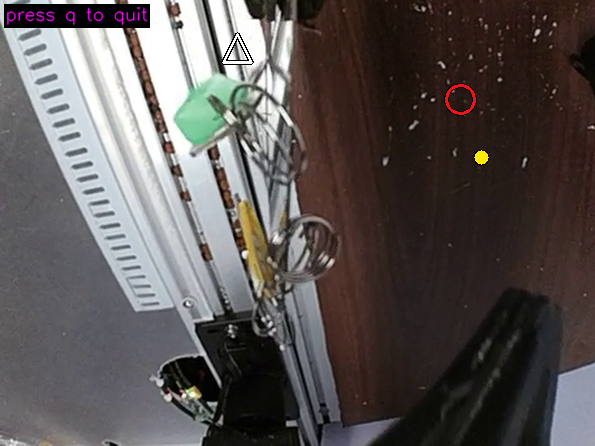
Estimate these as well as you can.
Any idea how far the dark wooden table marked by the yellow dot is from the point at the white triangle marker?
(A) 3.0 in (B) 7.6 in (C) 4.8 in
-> (B) 7.6 in
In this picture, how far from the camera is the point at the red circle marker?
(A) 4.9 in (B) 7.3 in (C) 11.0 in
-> (C) 11.0 in
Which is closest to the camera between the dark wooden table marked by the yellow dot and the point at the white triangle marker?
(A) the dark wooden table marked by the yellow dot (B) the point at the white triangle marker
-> (B) the point at the white triangle marker
